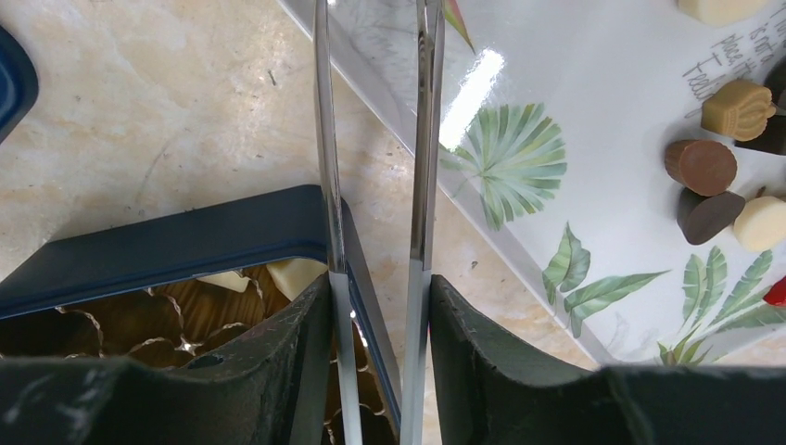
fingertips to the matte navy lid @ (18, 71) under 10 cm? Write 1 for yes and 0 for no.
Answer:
0
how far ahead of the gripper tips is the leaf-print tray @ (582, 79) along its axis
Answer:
roughly 4 in
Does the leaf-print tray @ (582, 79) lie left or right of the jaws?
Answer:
right
